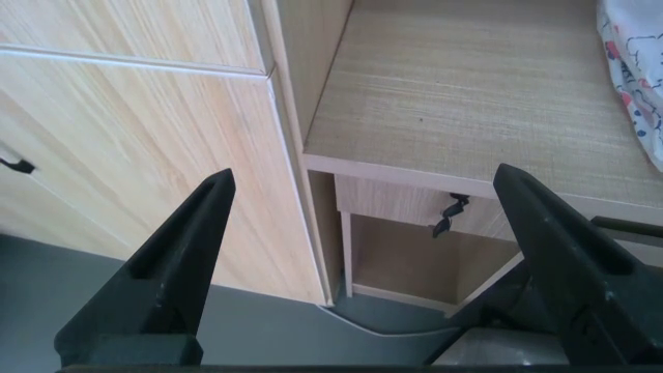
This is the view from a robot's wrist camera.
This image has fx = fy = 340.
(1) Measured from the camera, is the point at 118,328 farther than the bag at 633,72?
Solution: nope
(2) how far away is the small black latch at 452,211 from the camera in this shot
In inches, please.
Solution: approx. 14.8 in
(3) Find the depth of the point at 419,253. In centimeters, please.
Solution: approx. 93.1 cm
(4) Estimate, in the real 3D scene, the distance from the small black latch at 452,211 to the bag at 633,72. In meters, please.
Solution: approx. 0.244 m
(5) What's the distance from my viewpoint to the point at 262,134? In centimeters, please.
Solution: approx. 33.3 cm
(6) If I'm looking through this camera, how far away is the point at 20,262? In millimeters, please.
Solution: approx. 1171 mm
